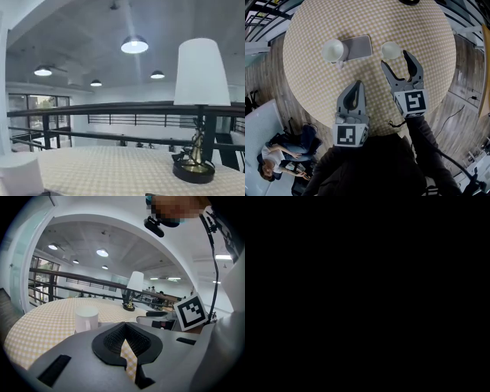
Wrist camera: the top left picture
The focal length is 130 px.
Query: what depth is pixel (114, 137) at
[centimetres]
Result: Depth: 90.1 cm.
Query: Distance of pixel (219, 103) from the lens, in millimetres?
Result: Pixel (219, 103) sits about 299 mm away.
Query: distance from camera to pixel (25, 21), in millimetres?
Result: I'd say 1359 mm.
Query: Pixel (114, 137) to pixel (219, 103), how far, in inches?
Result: approx 28.3 in
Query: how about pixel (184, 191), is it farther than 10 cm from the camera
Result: Yep
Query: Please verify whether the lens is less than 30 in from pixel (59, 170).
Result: Yep
